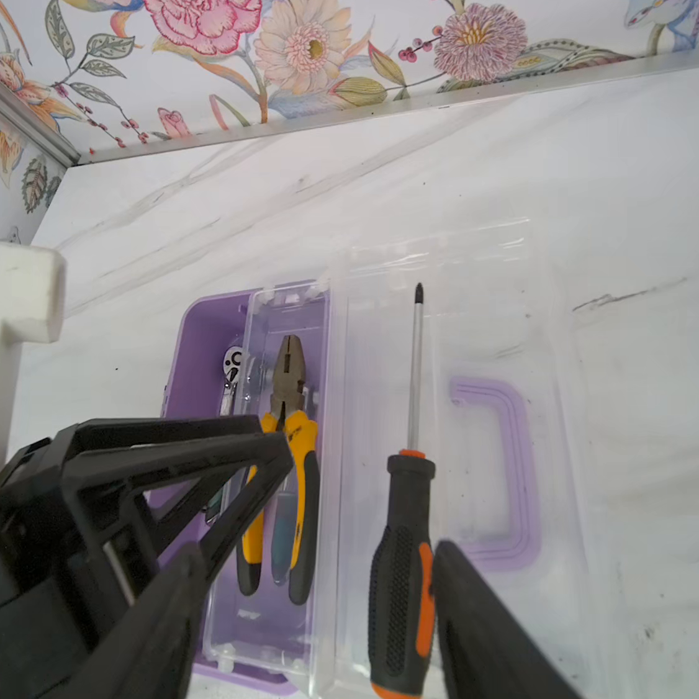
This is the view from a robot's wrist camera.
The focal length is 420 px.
How far to go forward till I'm level with the purple C-shaped handle @ (518, 468)?
Answer: ~16.7 centimeters
Say whether the purple C-shaped handle @ (518, 468) is left of the gripper. (Y/N)
Answer: N
